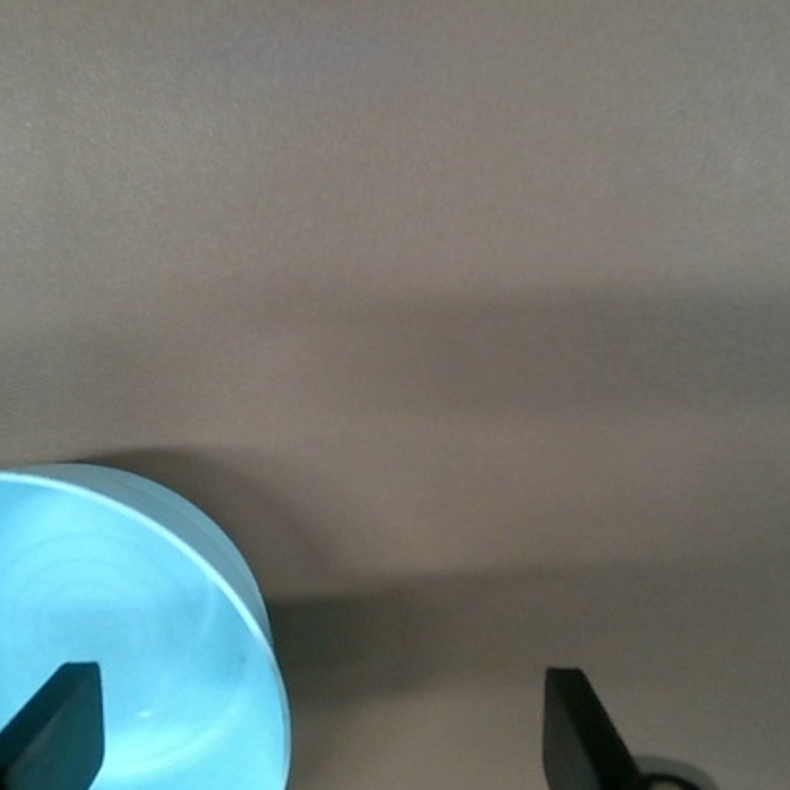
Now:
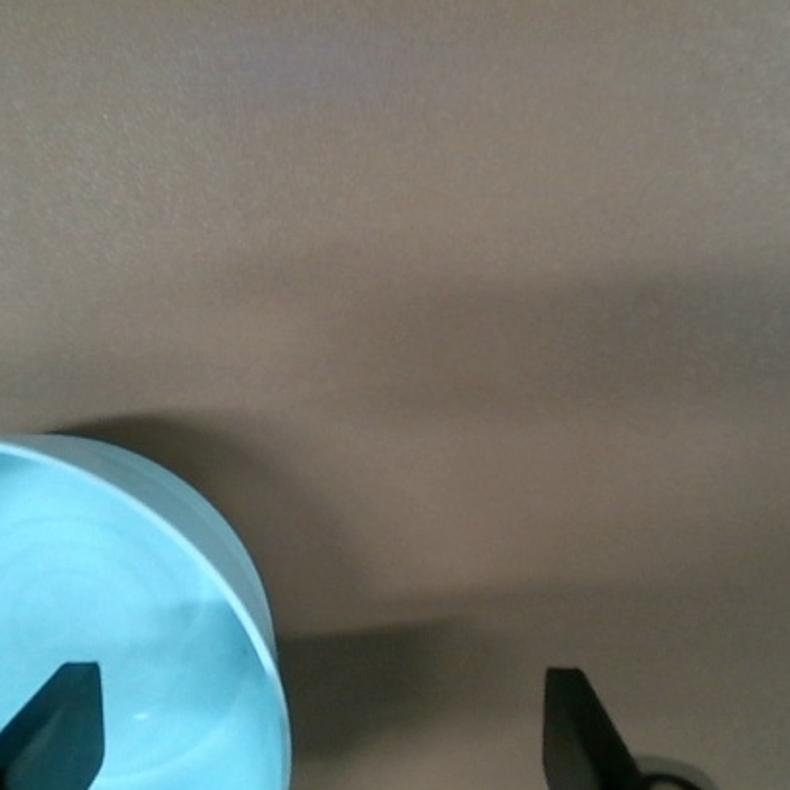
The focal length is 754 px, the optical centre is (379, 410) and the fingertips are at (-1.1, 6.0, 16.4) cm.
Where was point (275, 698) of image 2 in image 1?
[273, 697]
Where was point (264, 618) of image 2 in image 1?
[264, 621]
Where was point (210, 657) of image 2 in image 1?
[213, 658]
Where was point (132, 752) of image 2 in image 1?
[137, 746]
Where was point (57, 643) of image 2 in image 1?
[74, 643]
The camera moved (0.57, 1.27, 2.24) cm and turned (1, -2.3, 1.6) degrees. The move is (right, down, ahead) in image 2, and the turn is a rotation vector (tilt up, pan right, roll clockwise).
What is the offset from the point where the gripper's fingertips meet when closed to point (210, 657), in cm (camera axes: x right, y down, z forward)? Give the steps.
In image 1: (213, 658)
Lens distortion: small
With the camera's turn undone = (213, 658) rotated by (-1, 2.3, -1.6) degrees = (251, 675)
Shift in x = 251 - 210 = 41 px
Pixels from centre = 251 - 379 = -128 px
Depth = (focal length * move right - pixels from centre * move ahead) / shift = (754 * 0.57 - (-128) * 2.24) / 41 = (429.78 - (-286.72)) / 41 = 716.5 / 41 = 17.5 cm
Right of the camera = (x - centre x) * depth / focal length = (210 - 379) * 17.5 / 754 = -3.9 cm
Down from the camera = (y - centre y) * depth / focal length = (657 - 410) * 17.5 / 754 = 5.7 cm
Offset = (right, down, depth) - fingertips = (-3.9, 5.7, 17.5) - (-1.1, 6.0, 16.4) = (-2.8, -0.3, 1.1) cm
Is that point where the fingertips would close? maybe
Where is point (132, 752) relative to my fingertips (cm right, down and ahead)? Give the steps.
In image 1: (137, 746)
Lens distortion: small
With the camera's turn undone = (137, 746) rotated by (-1, 2.3, -1.6) degrees = (178, 764)
Shift in x = 178 - 132 = 46 px
Pixels from centre = 178 - 379 = -201 px
Depth = (focal length * move right - pixels from centre * move ahead) / shift = (754 * 0.57 - (-201) * 2.24) / 46 = (429.78 - (-450.24)) / 46 = 880.02 / 46 = 19.1 cm
Right of the camera = (x - centre x) * depth / focal length = (132 - 379) * 19.1 / 754 = -6.3 cm
Down from the camera = (y - centre y) * depth / focal length = (752 - 410) * 19.1 / 754 = 8.7 cm
Offset = (right, down, depth) - fingertips = (-6.3, 8.7, 19.1) - (-1.1, 6.0, 16.4) = (-5.2, 2.7, 2.7) cm
Is that point where the fingertips would close? no
